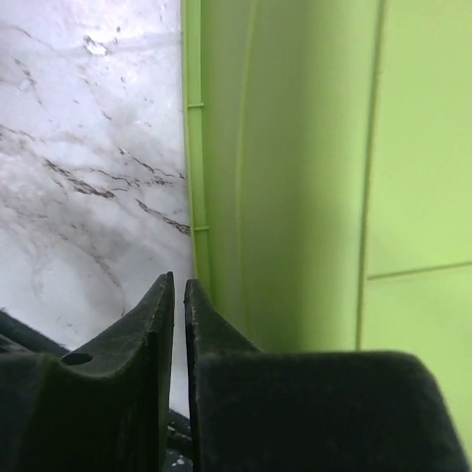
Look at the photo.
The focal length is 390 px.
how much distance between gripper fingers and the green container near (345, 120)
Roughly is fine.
8 cm
